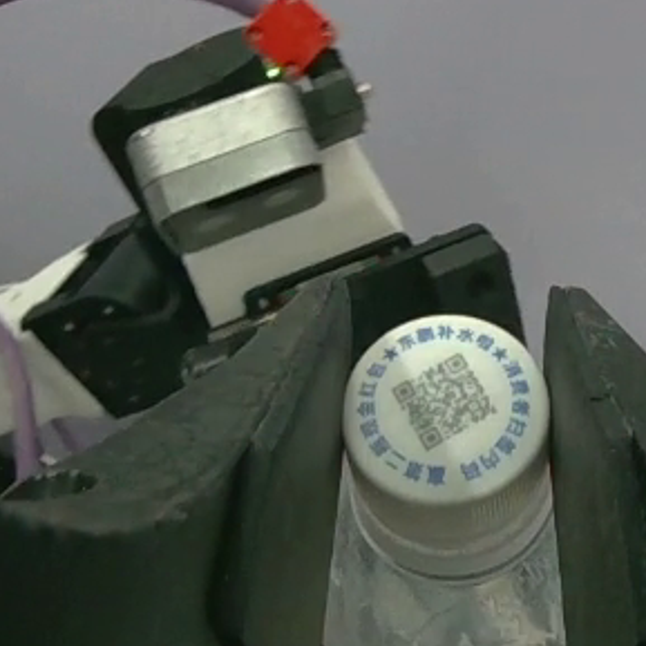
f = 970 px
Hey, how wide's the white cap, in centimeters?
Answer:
2.6cm
